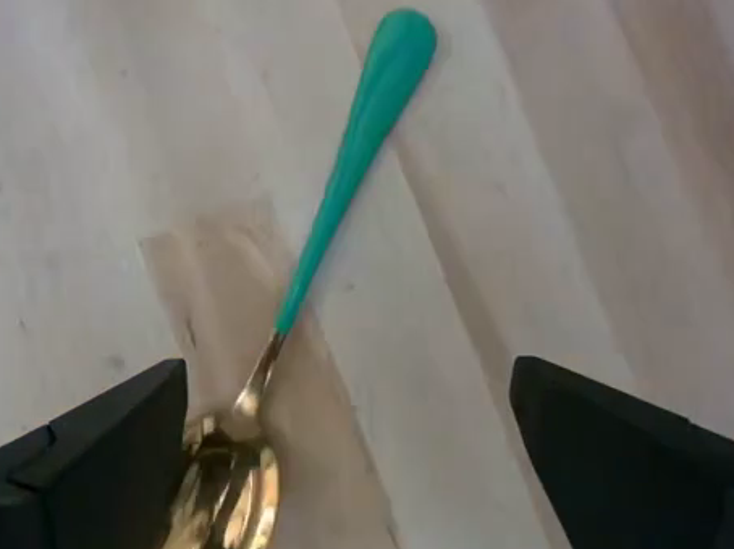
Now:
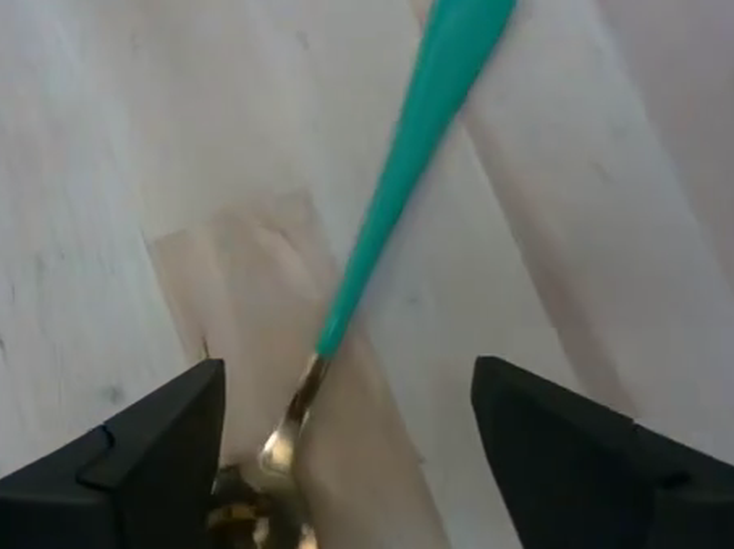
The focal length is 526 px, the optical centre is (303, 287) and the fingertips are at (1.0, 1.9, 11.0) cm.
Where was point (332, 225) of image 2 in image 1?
[288, 226]
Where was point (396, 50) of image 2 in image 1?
[340, 85]
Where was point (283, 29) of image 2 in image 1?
[248, 65]
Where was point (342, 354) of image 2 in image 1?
[295, 331]
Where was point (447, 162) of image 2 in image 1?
[378, 178]
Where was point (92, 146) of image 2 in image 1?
[91, 161]
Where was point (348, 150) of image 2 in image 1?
[300, 167]
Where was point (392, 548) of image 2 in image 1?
[333, 476]
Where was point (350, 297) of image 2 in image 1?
[301, 287]
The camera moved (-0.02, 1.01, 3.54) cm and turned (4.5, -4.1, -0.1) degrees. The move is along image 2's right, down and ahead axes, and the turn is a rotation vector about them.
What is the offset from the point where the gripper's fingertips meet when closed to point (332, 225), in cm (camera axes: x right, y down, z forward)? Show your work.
In image 1: (288, 226)
Lens distortion: small
Corrected for the turn = (288, 226) rotated by (-4.5, 4.1, 0.1) degrees = (326, 268)
Disparity in y = 268 - 225 = 43 px
Pixels from centre = 268 - 287 = -19 px
Depth = (focal length * move down - pixels from centre * move ahead) / disparity = (526 * 1.01 - (-19) * 3.54) / 43 = (531.26 - (-67.26)) / 43 = 598.52 / 43 = 13.9 cm
Right of the camera = (x - centre x) * depth / focal length = (332 - 303) * 13.9 / 526 = 0.8 cm
Down from the camera = (y - centre y) * depth / focal length = (225 - 287) * 13.9 / 526 = -1.6 cm
From the fingertips = (right, down, depth) - fingertips = (0.8, -1.6, 13.9) - (1.0, 1.9, 11.0) = (-0.2, -3.5, 2.9) cm
Between the fingers? no
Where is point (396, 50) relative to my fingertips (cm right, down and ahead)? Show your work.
In image 1: (340, 85)
Lens distortion: small
Corrected for the turn = (340, 85) rotated by (-4.5, 4.1, 0.1) degrees = (377, 130)
Disparity in y = 130 - 50 = 80 px
Pixels from centre = 130 - 287 = -157 px
Depth = (focal length * move down - pixels from centre * move ahead) / disparity = (526 * 1.01 - (-157) * 3.54) / 80 = (531.26 - (-555.78)) / 80 = 1087.04 / 80 = 13.6 cm
Right of the camera = (x - centre x) * depth / focal length = (396 - 303) * 13.6 / 526 = 2.4 cm
Down from the camera = (y - centre y) * depth / focal length = (50 - 287) * 13.6 / 526 = -6.1 cm
From the fingertips = (right, down, depth) - fingertips = (2.4, -6.1, 13.6) - (1.0, 1.9, 11.0) = (1.4, -8.0, 2.6) cm
Between the fingers? no
